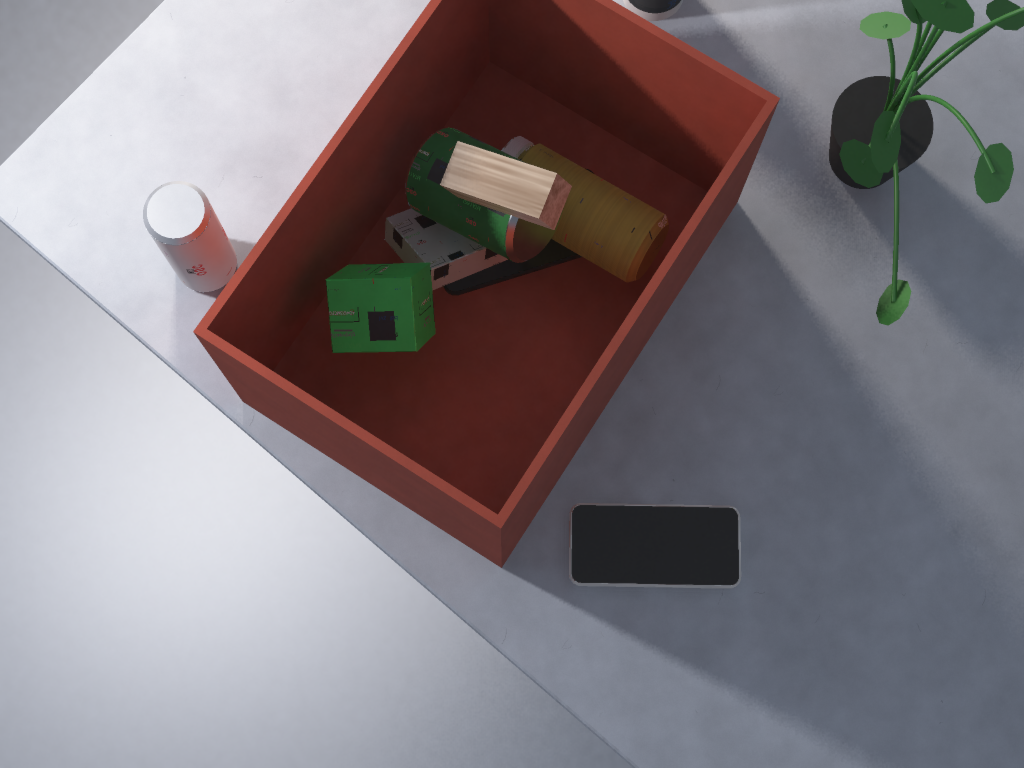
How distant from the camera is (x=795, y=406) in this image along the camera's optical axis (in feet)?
4.39

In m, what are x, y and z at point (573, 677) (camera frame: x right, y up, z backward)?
(0.050, -0.238, -1.285)

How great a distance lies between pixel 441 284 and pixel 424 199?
77 millimetres

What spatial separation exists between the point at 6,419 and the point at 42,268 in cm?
22.6

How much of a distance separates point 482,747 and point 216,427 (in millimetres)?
579

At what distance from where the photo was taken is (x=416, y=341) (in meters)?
1.23

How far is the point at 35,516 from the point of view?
2201 mm

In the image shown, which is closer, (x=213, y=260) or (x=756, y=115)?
(x=756, y=115)

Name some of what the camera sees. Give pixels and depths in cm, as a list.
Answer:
- jar (599,216): 127.9 cm
- block (506,185): 117.9 cm

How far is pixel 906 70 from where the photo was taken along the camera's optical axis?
1226mm

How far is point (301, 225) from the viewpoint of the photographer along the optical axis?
1188mm

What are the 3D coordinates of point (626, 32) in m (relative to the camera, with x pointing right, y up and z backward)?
(0.087, 0.267, -1.204)

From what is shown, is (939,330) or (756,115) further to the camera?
(939,330)

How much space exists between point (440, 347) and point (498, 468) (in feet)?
0.38

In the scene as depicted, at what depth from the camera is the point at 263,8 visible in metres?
1.42

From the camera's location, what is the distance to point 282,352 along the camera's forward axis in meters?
1.34

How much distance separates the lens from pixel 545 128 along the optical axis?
4.577 feet
